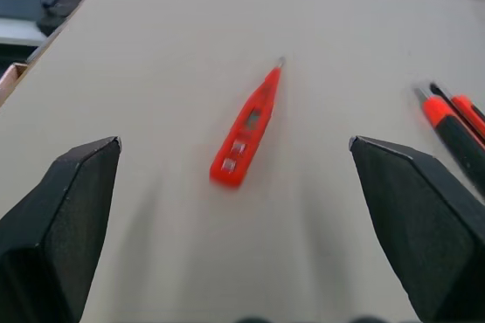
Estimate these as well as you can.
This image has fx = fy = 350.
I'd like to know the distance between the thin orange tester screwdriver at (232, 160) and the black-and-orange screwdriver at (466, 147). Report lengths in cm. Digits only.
13.3
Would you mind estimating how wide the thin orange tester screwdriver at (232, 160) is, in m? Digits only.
0.016
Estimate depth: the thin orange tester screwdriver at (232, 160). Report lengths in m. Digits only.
0.170
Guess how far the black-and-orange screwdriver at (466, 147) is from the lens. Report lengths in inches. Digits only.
7.4
